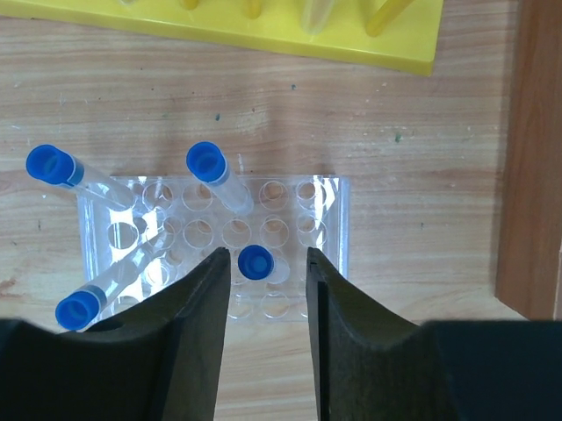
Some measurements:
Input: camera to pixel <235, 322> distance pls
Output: 230 mm
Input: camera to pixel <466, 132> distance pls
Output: 218 mm
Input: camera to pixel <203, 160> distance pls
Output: 130 mm
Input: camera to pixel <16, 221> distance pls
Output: 217 mm
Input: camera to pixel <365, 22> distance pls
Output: 194 mm
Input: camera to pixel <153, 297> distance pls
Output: 94 mm
